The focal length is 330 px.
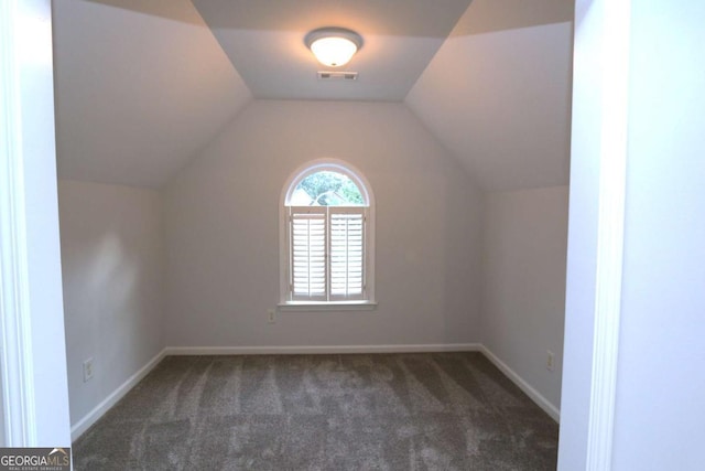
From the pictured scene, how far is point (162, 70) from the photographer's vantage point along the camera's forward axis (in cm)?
189

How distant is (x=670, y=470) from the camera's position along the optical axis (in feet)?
2.39

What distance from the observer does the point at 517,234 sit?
2754 millimetres

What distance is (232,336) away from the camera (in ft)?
10.6

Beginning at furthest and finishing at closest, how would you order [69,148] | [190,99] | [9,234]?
[190,99] > [69,148] > [9,234]

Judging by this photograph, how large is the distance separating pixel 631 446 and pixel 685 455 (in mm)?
92

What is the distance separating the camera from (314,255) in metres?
3.29

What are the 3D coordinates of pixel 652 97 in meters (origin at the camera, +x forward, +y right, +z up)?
(0.72, 0.66, 0.30)

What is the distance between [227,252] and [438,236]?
211 centimetres

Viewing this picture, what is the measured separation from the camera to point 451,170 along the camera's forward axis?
129 inches

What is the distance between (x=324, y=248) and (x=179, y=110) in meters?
1.71

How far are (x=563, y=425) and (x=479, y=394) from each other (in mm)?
1898

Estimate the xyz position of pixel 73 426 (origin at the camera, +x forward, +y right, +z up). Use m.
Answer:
(1.96, -1.68, -1.15)

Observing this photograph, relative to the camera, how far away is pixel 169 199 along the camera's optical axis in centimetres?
312

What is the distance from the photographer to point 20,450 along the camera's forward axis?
2.30 feet

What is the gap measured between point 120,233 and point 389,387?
244 cm

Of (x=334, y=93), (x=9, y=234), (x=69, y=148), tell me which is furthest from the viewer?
(x=334, y=93)

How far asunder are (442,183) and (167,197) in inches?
105

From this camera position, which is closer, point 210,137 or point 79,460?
point 79,460

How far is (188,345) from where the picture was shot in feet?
10.5

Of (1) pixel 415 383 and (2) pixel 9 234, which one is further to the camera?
(1) pixel 415 383

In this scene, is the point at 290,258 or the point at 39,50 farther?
the point at 290,258

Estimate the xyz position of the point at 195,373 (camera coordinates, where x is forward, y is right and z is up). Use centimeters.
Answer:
(285, -137, -121)
